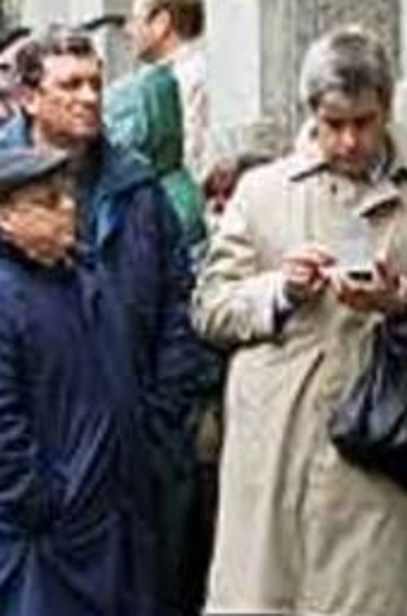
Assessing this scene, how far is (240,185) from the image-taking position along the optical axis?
1018cm

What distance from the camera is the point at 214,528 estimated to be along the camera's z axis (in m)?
10.5

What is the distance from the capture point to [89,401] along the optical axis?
9.77 metres

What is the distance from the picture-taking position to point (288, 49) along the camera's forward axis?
42.1 feet

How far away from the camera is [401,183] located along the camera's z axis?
9.96 m

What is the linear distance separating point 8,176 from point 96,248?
407 millimetres

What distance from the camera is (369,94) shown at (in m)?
9.77

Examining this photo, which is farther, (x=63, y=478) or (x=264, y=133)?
(x=264, y=133)

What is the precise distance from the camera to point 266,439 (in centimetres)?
991

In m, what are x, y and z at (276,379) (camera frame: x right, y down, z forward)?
(0.18, 0.17, 9.93)

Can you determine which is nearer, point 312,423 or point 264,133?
point 312,423

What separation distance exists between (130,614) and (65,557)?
0.70ft

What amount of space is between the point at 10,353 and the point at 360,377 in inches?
32.9

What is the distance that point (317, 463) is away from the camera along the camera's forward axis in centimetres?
985

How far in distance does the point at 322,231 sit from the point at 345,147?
222mm

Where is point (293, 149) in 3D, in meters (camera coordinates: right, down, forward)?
(0.25, -0.43, 11.24)

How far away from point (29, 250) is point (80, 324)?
0.21m

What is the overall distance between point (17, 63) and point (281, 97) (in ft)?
8.09

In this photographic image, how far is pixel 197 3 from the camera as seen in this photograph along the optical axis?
12.0 metres

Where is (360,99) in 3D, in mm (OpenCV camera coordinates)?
(372, -494, 9767)
